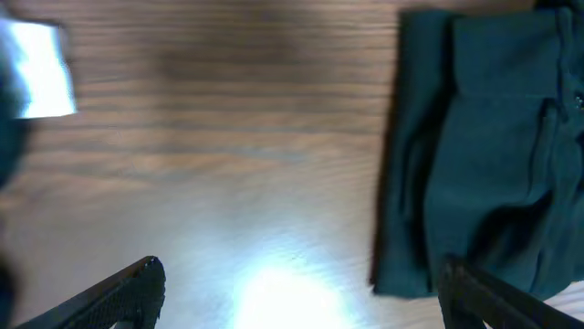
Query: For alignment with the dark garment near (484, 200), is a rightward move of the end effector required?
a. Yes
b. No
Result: a
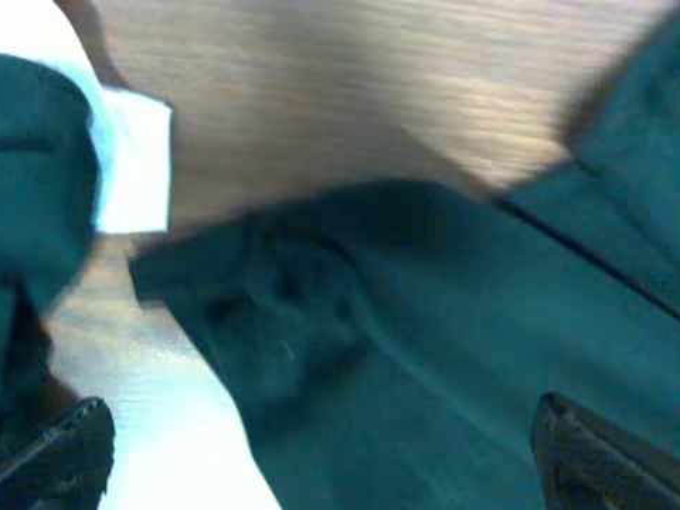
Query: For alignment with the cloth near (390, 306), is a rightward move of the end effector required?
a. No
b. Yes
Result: b
